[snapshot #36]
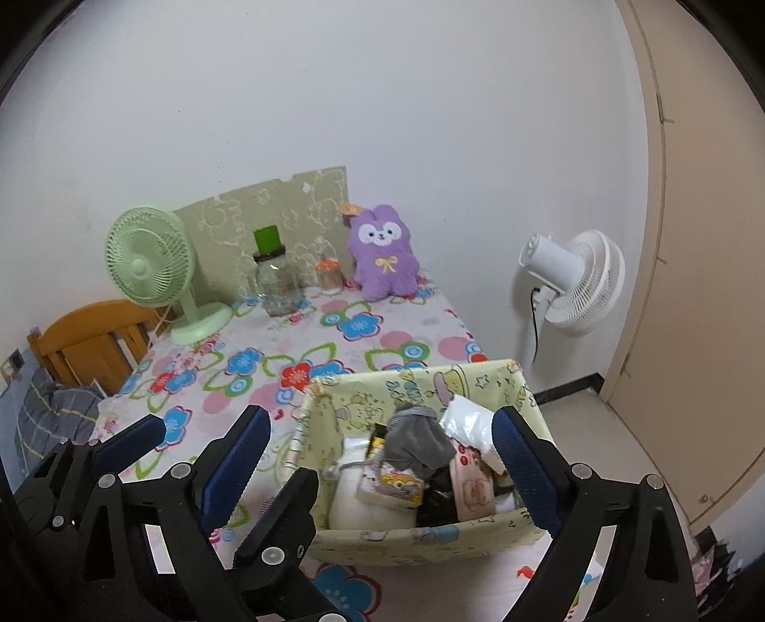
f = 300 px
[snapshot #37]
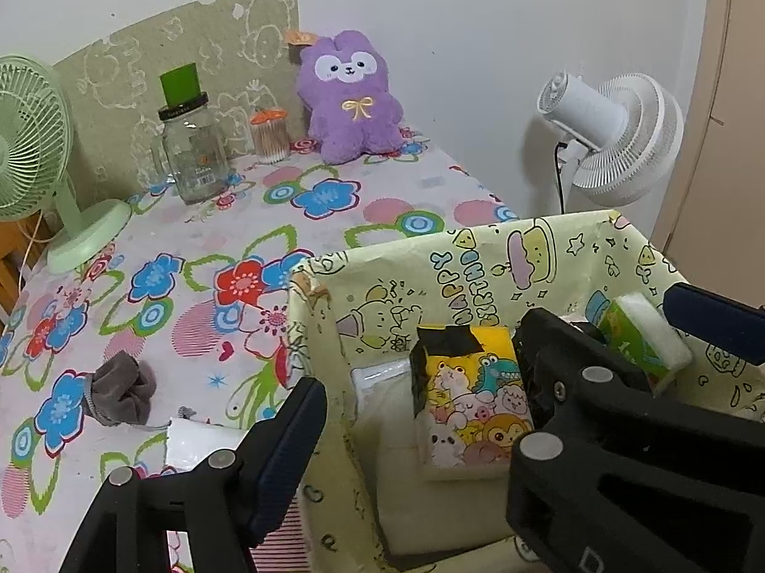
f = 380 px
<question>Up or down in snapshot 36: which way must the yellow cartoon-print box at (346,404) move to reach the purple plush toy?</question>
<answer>Up.</answer>
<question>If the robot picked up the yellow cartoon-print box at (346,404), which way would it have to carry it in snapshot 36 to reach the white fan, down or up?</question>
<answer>Up.</answer>
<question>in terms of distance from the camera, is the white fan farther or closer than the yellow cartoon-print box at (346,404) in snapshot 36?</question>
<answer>Farther.</answer>
